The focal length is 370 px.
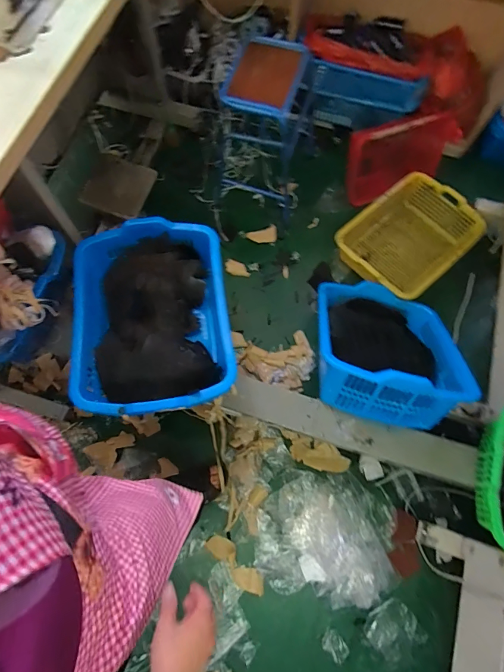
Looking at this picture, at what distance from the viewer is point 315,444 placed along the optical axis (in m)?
1.23

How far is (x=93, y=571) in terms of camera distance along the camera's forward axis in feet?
1.33

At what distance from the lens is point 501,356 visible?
1.25 m

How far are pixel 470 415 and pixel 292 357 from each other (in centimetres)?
56.7

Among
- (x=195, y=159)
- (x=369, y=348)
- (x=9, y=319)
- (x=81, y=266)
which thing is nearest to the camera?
(x=9, y=319)

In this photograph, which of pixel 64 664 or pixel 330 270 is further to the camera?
pixel 330 270

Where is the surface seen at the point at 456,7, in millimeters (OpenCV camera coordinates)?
(751, -1214, 1401)

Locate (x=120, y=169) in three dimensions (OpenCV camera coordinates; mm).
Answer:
(-502, -637, 1406)

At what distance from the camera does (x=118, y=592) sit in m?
0.46

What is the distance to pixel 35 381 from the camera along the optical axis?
1.26 metres

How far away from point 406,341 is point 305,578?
765 mm

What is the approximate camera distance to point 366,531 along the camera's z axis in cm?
115.3

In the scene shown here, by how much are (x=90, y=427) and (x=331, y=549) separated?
2.795 ft

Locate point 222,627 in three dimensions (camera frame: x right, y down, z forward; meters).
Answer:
(-0.086, 0.830, 1.063)

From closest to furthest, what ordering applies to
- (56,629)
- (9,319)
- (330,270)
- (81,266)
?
(56,629) < (9,319) < (81,266) < (330,270)

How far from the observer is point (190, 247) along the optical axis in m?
1.06

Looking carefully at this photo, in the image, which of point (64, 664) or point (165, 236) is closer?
point (64, 664)

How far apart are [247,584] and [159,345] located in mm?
752

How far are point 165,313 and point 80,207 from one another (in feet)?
2.24

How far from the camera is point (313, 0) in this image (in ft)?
4.29

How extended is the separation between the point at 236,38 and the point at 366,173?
676mm

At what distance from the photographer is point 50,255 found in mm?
1021

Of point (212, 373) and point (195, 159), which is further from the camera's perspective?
point (195, 159)
